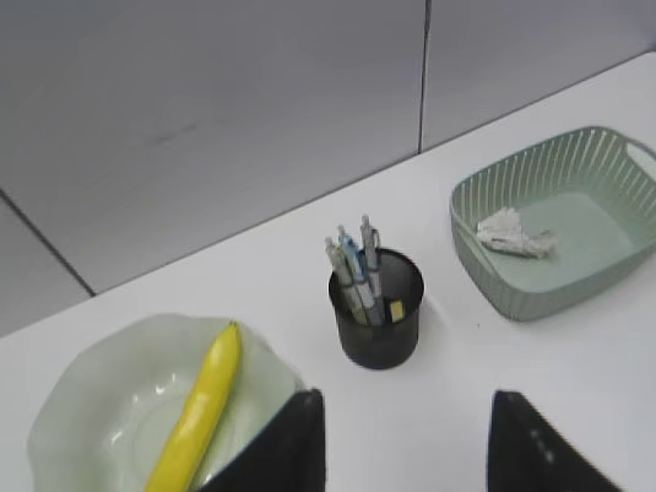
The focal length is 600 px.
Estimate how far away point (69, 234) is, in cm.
55.3
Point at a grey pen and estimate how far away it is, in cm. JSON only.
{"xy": [334, 250], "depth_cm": 50.5}
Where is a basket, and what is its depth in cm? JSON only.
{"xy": [590, 184], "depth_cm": 66.5}
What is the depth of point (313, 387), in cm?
57.4
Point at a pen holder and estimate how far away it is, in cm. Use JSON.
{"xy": [374, 346], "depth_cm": 54.1}
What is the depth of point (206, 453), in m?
0.537
